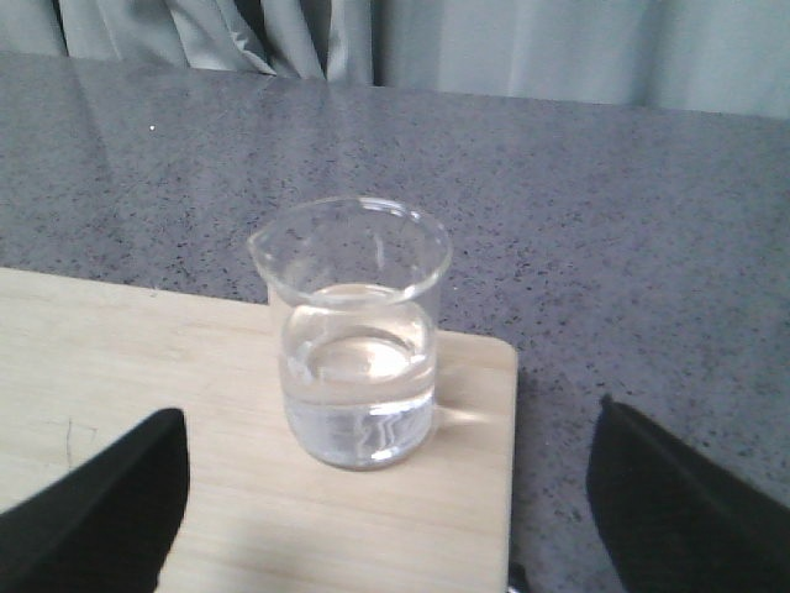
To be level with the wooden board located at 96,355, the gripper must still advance 85 millimeters.
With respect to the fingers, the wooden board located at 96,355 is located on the left.
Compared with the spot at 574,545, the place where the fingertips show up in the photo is higher.
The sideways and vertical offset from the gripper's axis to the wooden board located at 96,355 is 100 millimeters left and 23 millimeters down.
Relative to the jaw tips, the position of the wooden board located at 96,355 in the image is higher.
